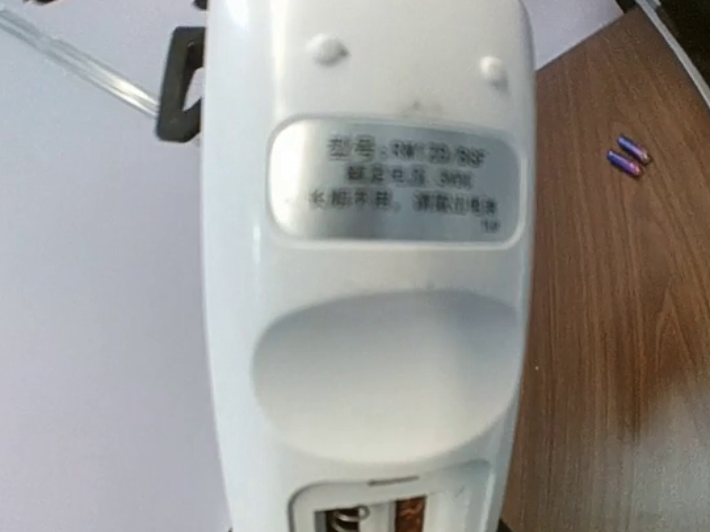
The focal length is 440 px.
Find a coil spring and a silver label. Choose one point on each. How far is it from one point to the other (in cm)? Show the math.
Coil spring: pixel (349, 522), depth ~ 6.4 cm
Silver label: pixel (391, 181), depth ~ 5.0 cm
Offset across the image ~ 4.9 cm
Depth offset = 6.4 - 5.0 = 1.4 cm
Distance = sqrt(offset across the image**2 + depth offset**2) = sqrt(4.9**2 + 1.4**2) = 5.1 cm
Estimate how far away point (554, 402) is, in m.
0.294
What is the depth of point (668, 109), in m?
0.306
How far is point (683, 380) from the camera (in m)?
0.219
